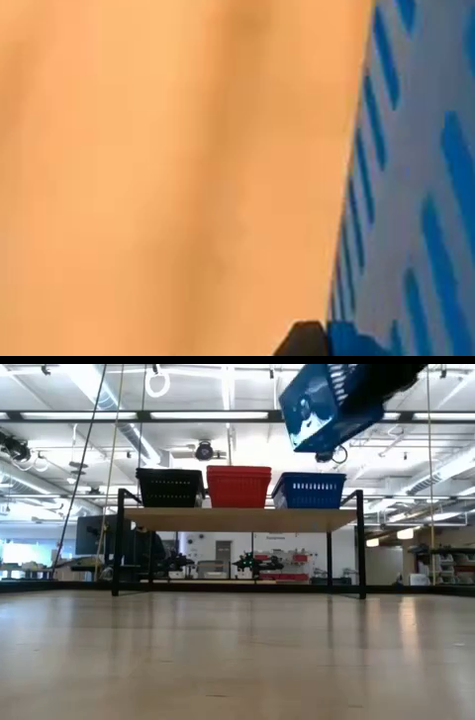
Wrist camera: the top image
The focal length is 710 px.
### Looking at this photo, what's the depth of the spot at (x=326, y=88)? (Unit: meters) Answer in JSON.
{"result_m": 0.411}

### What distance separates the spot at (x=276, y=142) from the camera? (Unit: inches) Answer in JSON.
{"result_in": 15.4}

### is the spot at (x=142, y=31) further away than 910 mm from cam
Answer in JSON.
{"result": false}

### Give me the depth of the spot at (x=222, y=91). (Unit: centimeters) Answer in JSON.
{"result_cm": 40.4}

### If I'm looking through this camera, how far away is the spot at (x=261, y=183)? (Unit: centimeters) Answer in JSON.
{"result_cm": 37.7}

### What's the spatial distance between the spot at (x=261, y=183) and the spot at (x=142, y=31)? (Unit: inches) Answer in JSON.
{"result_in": 4.7}

